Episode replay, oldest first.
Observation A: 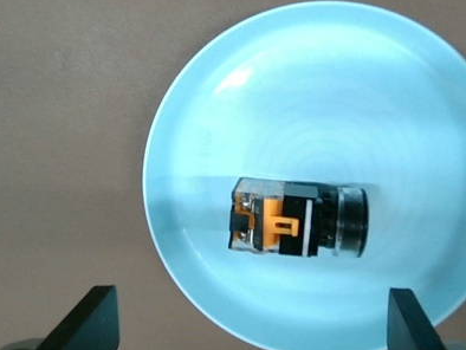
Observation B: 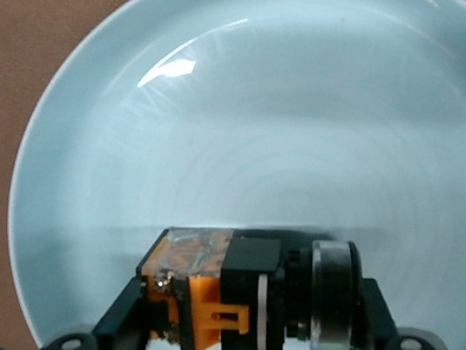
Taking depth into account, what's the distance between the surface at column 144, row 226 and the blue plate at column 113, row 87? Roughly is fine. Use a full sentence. The distance of the surface at column 144, row 226 from the blue plate at column 113, row 87 is about 0.05 m.
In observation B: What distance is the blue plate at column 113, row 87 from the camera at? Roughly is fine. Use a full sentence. The range from the camera to the blue plate at column 113, row 87 is 0.15 m.
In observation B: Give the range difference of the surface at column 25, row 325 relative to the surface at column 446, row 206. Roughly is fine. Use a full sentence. The depth offset of the surface at column 25, row 325 relative to the surface at column 446, row 206 is 0.04 m.
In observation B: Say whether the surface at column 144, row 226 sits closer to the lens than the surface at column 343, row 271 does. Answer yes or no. No
